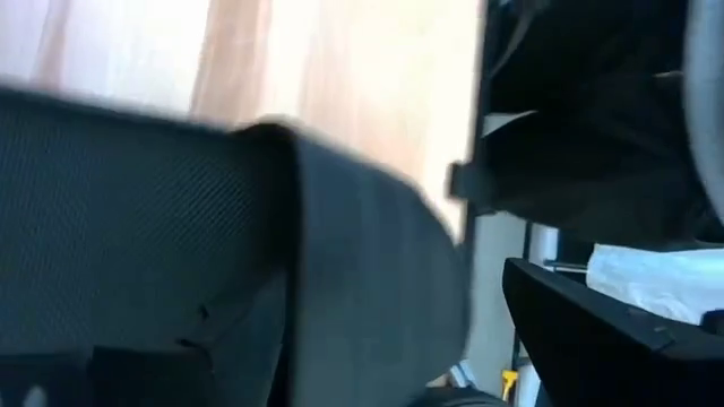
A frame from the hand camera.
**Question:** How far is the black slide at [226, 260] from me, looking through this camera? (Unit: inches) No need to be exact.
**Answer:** 4 in

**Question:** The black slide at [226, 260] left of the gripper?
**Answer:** yes

